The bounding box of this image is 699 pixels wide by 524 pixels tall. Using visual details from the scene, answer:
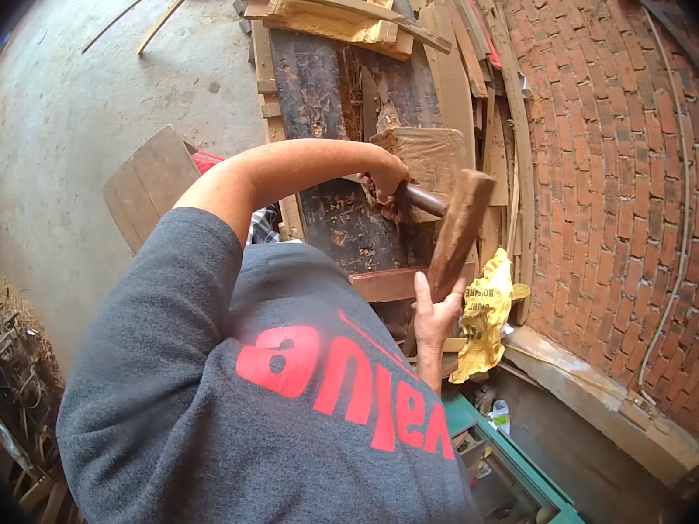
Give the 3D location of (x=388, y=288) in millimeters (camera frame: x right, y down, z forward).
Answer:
(92, 64, 637)

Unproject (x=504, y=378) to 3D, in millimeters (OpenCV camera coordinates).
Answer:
(1236, 929, 1741)

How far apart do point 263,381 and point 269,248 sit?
264mm

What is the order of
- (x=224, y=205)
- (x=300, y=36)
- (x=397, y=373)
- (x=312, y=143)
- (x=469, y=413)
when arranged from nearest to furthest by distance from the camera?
(x=224, y=205) < (x=397, y=373) < (x=312, y=143) < (x=300, y=36) < (x=469, y=413)

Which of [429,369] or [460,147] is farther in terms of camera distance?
[460,147]

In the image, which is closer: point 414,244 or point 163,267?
point 163,267

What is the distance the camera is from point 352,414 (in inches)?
6.11

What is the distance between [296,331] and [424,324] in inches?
9.90

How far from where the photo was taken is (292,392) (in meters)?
0.141

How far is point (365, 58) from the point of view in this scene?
51.2 cm

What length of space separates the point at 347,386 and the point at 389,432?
4.8 cm

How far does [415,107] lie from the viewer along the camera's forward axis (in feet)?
1.866

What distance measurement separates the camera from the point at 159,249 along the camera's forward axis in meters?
0.131

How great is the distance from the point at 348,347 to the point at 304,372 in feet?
0.146

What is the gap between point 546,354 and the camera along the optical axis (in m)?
1.232

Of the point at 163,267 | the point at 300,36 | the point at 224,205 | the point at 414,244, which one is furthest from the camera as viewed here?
the point at 414,244

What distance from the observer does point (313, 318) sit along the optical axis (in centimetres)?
18.6

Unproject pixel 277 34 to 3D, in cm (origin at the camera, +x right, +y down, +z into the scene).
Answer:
(-16.6, -51.4, 43.0)

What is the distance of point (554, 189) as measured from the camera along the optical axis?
106.5 cm

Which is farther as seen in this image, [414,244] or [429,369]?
[414,244]

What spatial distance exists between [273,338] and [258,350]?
2.7cm

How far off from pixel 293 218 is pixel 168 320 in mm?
534

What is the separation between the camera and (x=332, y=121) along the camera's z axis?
0.528 m
